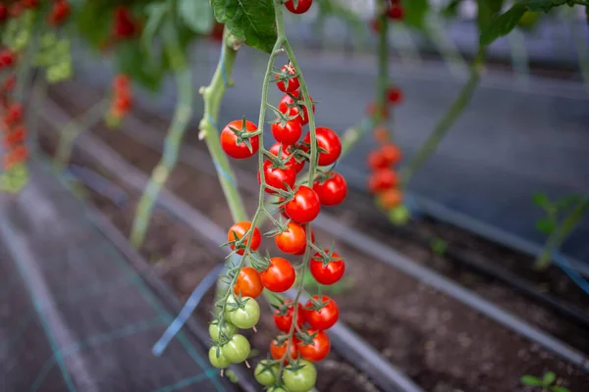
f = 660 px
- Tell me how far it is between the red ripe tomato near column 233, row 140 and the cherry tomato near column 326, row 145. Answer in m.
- About 0.07 m
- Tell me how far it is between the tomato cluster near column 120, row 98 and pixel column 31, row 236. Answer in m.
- About 0.32 m
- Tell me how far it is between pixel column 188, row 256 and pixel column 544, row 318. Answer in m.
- About 0.56 m
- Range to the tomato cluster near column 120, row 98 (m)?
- About 1.33 m
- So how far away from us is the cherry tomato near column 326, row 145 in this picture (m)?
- About 0.50 m
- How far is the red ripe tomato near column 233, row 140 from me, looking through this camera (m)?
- About 0.47 m
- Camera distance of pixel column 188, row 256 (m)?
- About 1.10 m
